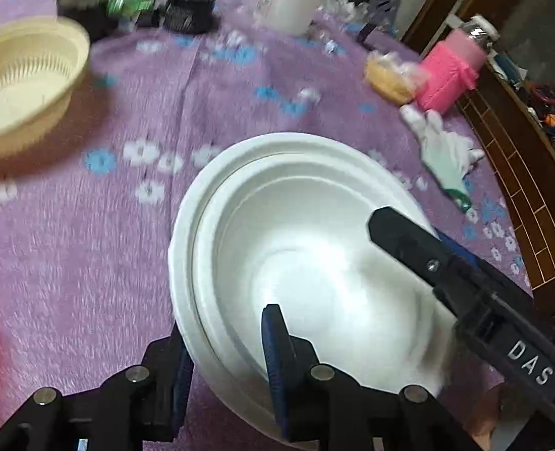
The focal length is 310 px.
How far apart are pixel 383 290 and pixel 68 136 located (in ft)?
0.77

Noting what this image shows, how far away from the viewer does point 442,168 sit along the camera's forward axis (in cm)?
33.2

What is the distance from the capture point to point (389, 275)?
16.6 cm

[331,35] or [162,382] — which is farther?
[331,35]

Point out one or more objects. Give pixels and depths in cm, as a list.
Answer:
- purple flowered bench (90, 256): 15.4 cm

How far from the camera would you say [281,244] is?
0.17 meters

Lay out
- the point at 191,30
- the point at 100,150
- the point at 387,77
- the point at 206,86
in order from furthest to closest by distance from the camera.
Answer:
the point at 387,77 → the point at 191,30 → the point at 206,86 → the point at 100,150

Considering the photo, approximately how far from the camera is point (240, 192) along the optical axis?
0.14 meters

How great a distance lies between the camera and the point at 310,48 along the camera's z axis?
15.04 inches

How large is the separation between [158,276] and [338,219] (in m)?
0.11

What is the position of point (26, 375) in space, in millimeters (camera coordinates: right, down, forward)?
(-126, 78, 106)

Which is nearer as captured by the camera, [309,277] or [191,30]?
[309,277]

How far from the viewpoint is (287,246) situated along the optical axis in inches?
6.68

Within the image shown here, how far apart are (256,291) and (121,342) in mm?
77

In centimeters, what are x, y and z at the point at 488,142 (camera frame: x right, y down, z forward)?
(75.2, -28.7, 87.5)

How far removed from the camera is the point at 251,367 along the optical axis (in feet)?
0.33

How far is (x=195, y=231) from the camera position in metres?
0.12

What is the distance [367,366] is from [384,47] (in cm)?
57.3
